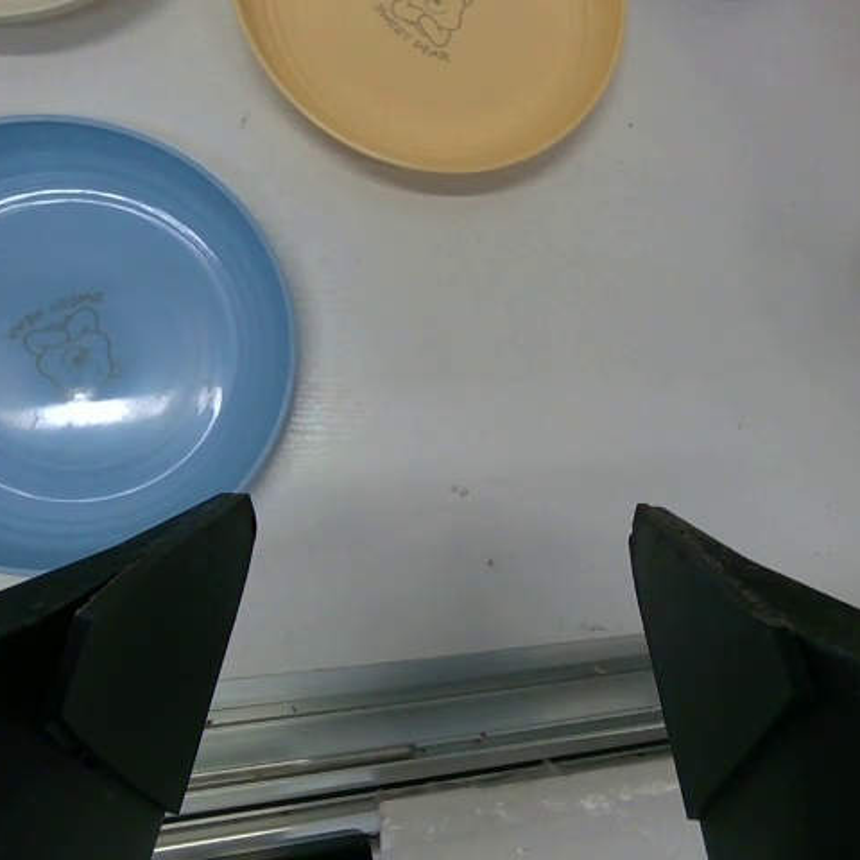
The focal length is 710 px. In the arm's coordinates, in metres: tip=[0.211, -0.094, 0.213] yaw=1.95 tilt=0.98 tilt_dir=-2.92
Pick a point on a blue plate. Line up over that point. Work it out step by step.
Blue plate: at (94, 323)
Going straight down, the gripper lands at: (358, 500)
Error right in the picture ~ -0.122 m
Error up in the picture ~ 0.080 m
Picture right, in the arm's axes = (cos(yaw), sin(yaw)) = (cos(1.95), sin(1.95)) = (-0.370, 0.929)
Picture up, in the arm's axes = (-sin(yaw), cos(yaw)) = (-0.929, -0.370)
Move = error right * picture right + error up * picture up = -0.122 * (-0.370, 0.929) + 0.080 * (-0.929, -0.370) = (-0.029, -0.143) m
Target = tip + move = (0.211, -0.094) + (-0.029, -0.143) = (0.182, -0.237) m
Length of the move = sqrt((-0.029)**2 + (-0.143)**2) = 0.146 m
Lined up already (within 0.02 m)? 0.146 >= 0.02, so no
